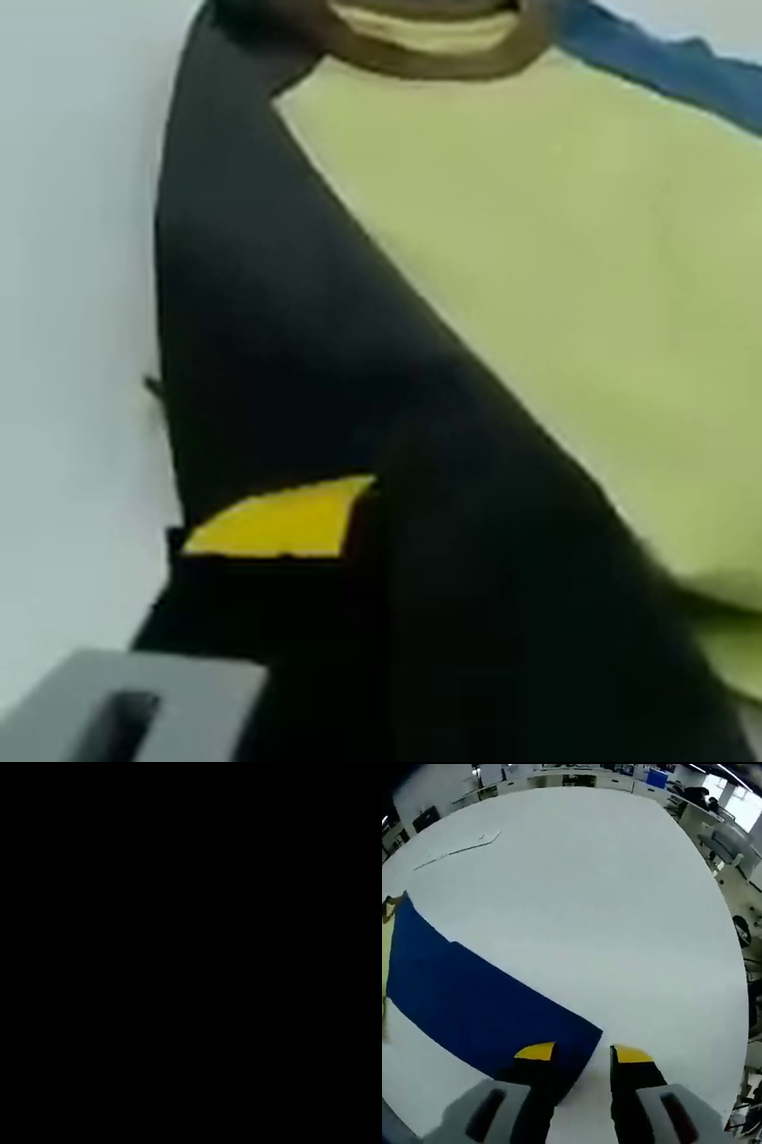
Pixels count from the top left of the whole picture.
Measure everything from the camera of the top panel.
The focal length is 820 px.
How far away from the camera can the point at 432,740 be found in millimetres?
159

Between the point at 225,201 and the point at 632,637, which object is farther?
the point at 225,201

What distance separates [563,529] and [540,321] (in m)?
0.089

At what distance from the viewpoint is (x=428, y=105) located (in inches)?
12.03

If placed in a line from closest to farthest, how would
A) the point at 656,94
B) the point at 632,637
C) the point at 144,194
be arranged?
the point at 632,637
the point at 144,194
the point at 656,94

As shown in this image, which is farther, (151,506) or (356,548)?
(151,506)

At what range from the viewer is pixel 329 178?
0.270 metres

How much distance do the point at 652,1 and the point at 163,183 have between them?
0.345m

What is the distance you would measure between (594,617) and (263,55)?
0.234 m

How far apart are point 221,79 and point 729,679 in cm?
23.1

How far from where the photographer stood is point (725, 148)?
32.5cm

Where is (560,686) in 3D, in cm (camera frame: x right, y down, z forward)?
(3.1, 6.5, 16.2)

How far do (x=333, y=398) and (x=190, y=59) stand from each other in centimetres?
14.1

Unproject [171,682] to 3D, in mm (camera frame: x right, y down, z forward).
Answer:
(-26, 33, 84)

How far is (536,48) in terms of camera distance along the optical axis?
1.134 feet

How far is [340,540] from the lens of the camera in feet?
0.361

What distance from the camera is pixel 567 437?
8.28 inches

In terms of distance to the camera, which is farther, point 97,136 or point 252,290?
point 97,136

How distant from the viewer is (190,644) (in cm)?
9.2

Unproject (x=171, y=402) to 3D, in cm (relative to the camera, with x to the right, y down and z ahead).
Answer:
(-5.1, 0.7, 19.1)

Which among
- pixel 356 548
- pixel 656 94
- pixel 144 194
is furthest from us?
pixel 656 94

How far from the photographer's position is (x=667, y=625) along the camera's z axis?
16.9 cm
